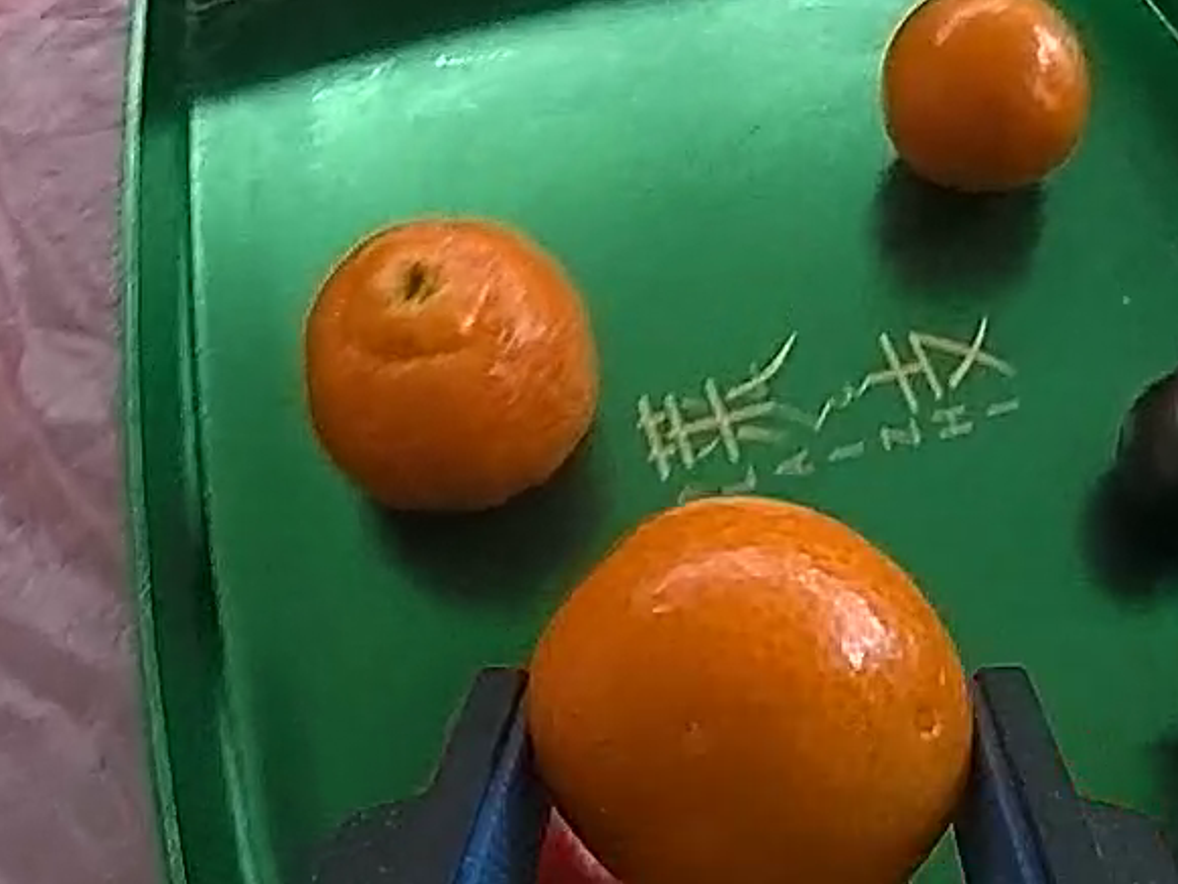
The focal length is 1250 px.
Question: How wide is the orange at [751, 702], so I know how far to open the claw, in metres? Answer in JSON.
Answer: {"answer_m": 0.039}

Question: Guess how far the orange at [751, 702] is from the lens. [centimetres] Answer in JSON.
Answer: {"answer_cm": 9.9}

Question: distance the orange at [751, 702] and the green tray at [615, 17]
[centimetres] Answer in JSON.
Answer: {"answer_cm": 19.3}

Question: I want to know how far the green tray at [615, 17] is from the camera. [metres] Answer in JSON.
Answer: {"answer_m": 0.259}

